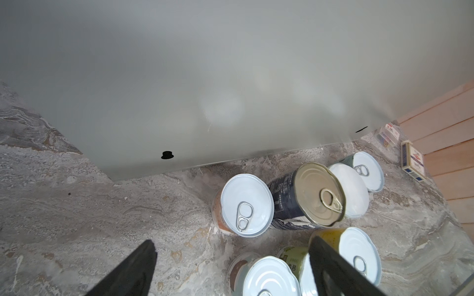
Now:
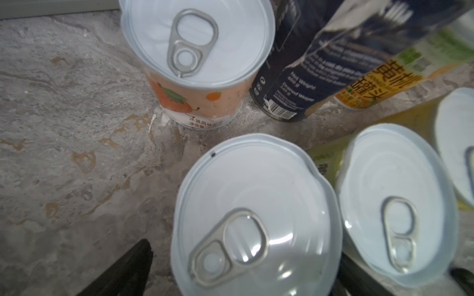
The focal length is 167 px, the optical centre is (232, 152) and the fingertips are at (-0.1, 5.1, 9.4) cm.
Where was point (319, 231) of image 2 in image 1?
out of view
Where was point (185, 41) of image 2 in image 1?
[242, 215]
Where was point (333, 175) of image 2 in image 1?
[297, 273]
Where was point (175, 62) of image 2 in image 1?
[239, 224]
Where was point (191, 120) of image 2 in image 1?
[231, 233]
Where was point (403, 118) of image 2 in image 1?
[330, 236]
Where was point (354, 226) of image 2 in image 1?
out of view
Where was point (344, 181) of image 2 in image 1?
[302, 276]
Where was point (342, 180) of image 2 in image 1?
[301, 276]
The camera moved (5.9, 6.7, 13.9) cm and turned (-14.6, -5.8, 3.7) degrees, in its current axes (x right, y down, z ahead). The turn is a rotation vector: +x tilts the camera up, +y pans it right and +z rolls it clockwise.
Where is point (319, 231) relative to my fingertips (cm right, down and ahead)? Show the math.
In image 1: out of view, so can't triangulate
Depth by eye ≈ 7.5 cm
Right of the camera ≈ 4.0 cm
Down from the camera ≈ 3.3 cm
From the fingertips = (right, down, depth) - fingertips = (4.0, 3.3, 7.5) - (-0.1, 5.1, 9.4) = (4.1, -1.8, -1.9) cm
Between the fingers? no
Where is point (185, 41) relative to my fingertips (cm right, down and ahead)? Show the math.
In image 1: (242, 215)
Lens distortion: small, but non-square pixels can throw off triangulation
Depth by eye ≈ 7.8 cm
Right of the camera ≈ -2.2 cm
Down from the camera ≈ -4.9 cm
From the fingertips = (right, down, depth) - fingertips = (-2.2, -4.9, 7.8) - (-0.1, 5.1, 9.4) = (-2.1, -10.0, -1.6) cm
Between the fingers? no
